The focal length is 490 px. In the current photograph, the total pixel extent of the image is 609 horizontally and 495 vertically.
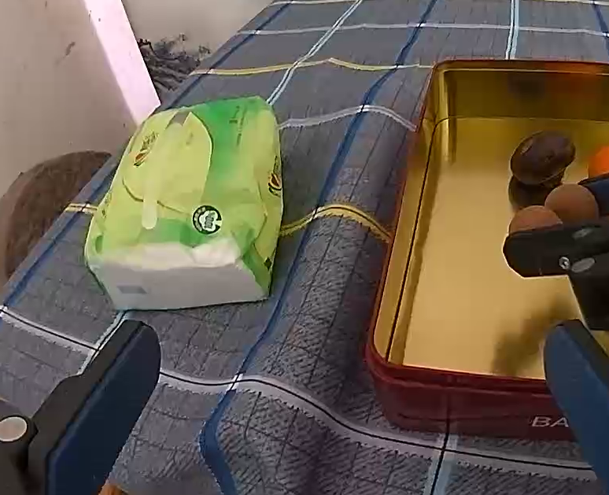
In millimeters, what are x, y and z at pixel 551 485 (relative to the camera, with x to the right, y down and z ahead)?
(94, 98, 158)

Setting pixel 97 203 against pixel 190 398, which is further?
pixel 97 203

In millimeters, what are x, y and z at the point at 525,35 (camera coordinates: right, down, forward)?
(224, -213, 422)

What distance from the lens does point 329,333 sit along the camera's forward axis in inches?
8.37

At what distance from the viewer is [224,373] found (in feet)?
0.743

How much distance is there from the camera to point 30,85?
832mm

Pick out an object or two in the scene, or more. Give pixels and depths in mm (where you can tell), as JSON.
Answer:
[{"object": "green tissue pack", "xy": [190, 205], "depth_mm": 250}, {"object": "tin", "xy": [418, 205]}]

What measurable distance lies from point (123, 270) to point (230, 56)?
0.358 m

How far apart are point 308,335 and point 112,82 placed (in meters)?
1.034

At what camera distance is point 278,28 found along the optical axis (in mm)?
558

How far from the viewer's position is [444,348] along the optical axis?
21.7cm

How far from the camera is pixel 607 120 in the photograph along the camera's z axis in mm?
293

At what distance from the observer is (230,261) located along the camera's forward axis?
0.790 feet

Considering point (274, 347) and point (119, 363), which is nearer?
point (119, 363)

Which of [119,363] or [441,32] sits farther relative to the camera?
[441,32]

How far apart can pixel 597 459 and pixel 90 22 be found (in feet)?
3.783

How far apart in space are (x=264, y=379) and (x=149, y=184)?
125 mm

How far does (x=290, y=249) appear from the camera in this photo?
0.908 feet
